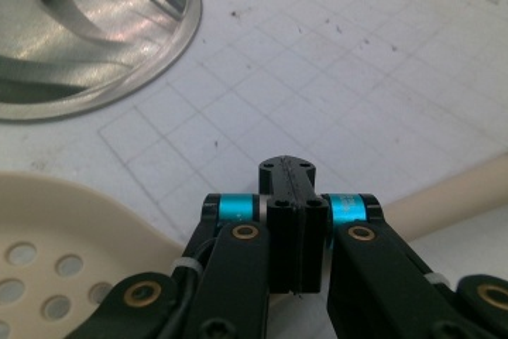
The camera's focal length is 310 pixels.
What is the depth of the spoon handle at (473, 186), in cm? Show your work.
Real size ≈ 1.7 cm
Endpoints: (467, 170), (484, 211)
Size in the image = sqrt((484 - 467)^2 + (211 - 170)^2) = 44 px
Depth = focal length * real size / size in the image = 310 * 1.7 / 44 = 12.0 cm
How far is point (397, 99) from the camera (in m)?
0.14
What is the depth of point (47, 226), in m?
0.10
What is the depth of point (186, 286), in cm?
5.6
